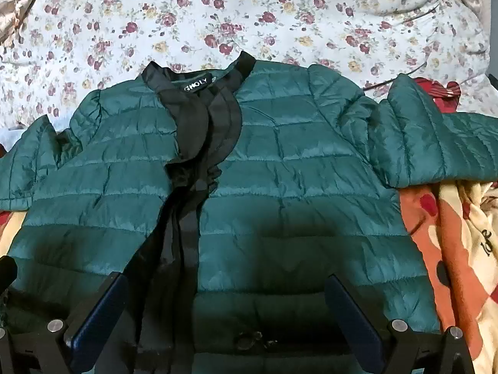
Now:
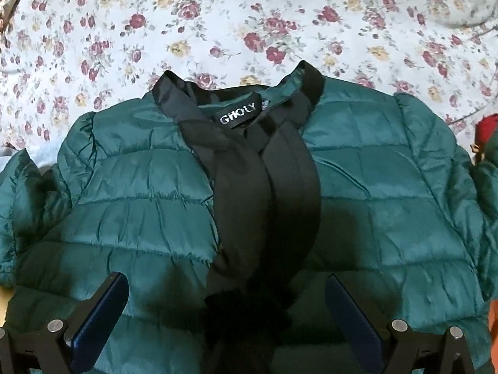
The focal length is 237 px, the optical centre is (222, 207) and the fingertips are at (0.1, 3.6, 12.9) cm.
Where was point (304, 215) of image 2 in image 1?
[231, 134]
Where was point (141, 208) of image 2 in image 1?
[132, 140]
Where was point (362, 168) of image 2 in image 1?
[272, 109]
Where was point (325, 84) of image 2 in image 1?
[255, 64]
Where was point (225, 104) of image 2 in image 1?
[188, 80]
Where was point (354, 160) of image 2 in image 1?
[268, 105]
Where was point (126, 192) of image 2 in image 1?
[122, 134]
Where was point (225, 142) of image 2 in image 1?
[186, 100]
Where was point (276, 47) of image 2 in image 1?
[226, 43]
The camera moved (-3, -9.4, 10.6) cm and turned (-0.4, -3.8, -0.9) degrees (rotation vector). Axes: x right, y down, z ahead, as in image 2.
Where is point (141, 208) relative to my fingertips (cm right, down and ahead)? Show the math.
Match in image 1: (132, 140)
Lens distortion: too large to triangulate
Depth ≈ 19.5 cm
Right of the camera ≈ -7.0 cm
Down from the camera ≈ 0.1 cm
Offset = (right, down, depth) - fingertips = (-7.0, 0.1, 19.5) - (0.1, 3.6, 12.9) = (-7.1, -3.5, 6.6) cm
Between the fingers? no
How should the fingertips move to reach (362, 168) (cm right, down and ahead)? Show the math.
Match in image 1: (272, 109)
Lens distortion: too large to triangulate
Depth ≈ 16.9 cm
Right of the camera ≈ 11.5 cm
Down from the camera ≈ -3.2 cm
Offset = (right, down, depth) - fingertips = (11.5, -3.2, 16.9) - (0.1, 3.6, 12.9) = (11.4, -6.8, 4.0) cm
Between the fingers? no
